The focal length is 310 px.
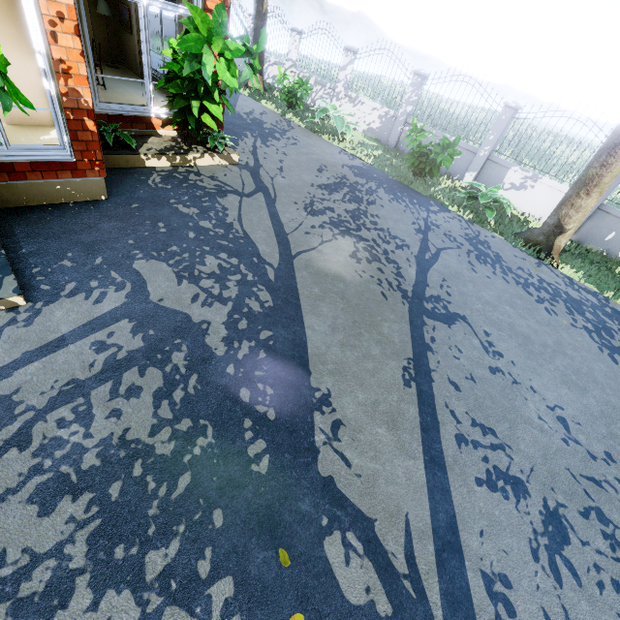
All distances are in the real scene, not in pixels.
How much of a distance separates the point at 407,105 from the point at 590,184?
22.0 ft

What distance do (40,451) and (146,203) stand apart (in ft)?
13.0

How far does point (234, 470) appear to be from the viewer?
2480 mm

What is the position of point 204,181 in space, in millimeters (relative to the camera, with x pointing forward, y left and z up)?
(6141, 2082, 2543)

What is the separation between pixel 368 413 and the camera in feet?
10.4

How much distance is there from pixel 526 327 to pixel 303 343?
3939 mm

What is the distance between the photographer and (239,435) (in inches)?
106

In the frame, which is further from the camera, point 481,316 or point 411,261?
point 411,261

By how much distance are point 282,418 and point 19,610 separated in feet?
6.24

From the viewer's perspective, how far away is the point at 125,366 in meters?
2.89

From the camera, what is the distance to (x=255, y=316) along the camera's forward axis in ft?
12.4

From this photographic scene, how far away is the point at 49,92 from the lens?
372 cm

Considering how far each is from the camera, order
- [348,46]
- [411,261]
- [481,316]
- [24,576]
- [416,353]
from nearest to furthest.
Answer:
1. [24,576]
2. [416,353]
3. [481,316]
4. [411,261]
5. [348,46]

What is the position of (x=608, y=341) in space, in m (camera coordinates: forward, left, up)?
(5.47, -5.28, -0.56)

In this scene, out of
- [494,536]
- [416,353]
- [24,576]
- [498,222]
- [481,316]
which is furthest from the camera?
[498,222]

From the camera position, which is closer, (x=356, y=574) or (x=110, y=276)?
(x=356, y=574)

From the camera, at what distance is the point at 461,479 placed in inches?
114

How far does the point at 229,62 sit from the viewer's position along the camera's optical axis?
5059mm

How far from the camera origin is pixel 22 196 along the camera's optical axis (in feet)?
13.6

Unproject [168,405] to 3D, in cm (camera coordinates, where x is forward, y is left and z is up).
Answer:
(273, 125, -84)

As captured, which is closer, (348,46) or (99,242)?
(99,242)

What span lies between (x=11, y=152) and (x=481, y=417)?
6437 millimetres

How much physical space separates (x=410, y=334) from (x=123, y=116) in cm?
672
